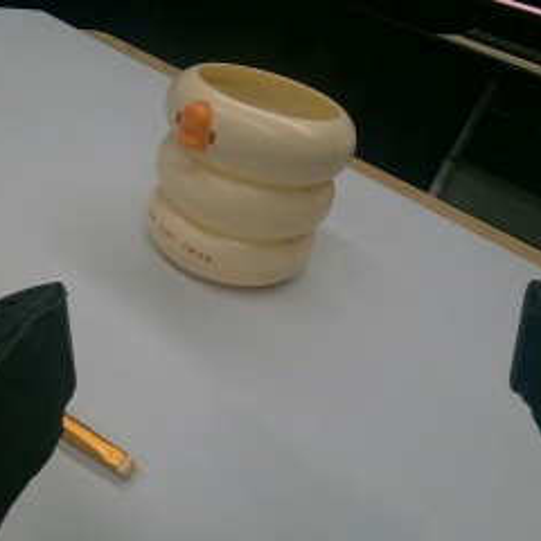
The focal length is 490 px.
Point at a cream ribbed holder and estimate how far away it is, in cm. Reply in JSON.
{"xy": [255, 149], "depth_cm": 22.5}
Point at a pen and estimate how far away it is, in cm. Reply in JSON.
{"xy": [80, 436], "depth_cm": 17.4}
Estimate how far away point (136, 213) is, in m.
0.315
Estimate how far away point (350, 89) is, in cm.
164.4
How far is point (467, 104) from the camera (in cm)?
154.9
